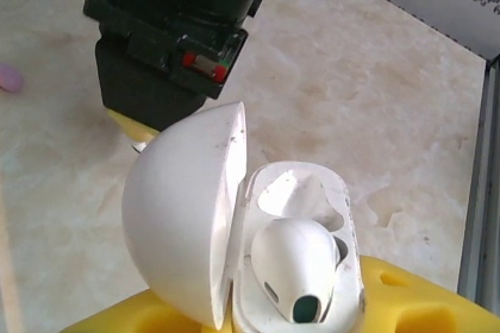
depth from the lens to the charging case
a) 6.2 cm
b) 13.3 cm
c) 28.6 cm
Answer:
a
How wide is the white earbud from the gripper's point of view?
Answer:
1.2 cm
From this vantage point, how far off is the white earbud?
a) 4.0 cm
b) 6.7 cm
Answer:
b
